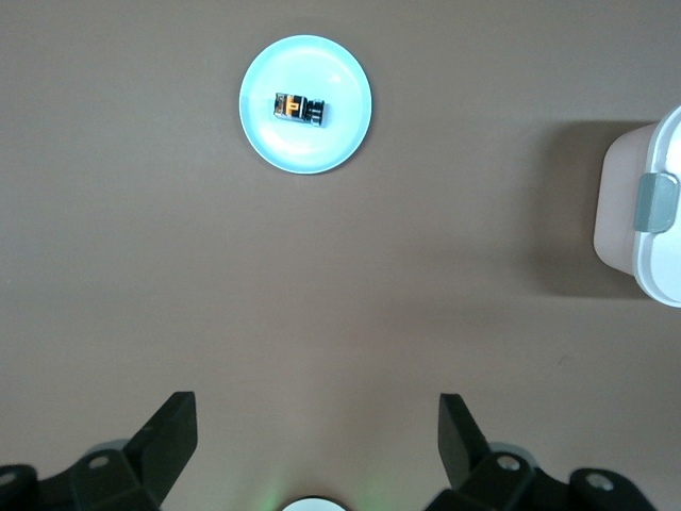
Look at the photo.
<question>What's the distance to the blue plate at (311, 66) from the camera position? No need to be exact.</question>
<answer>57 cm</answer>
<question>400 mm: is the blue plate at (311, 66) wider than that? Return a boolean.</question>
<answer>False</answer>
